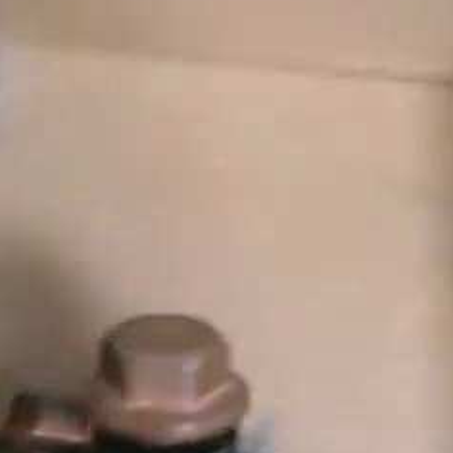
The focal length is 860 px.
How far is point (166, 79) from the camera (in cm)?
18.2
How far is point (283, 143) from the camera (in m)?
0.179
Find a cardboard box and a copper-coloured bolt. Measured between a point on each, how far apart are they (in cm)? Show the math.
Cardboard box: at (286, 106), depth ≈ 18.2 cm
Copper-coloured bolt: at (167, 388), depth ≈ 10.2 cm
Offset across the image ≈ 5.6 cm
Depth offset = 18.2 - 10.2 = 8.0 cm
Distance = √(offset across the image² + depth offset²) = √(5.6² + 8.0²) = 9.8 cm
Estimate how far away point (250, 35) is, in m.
0.176
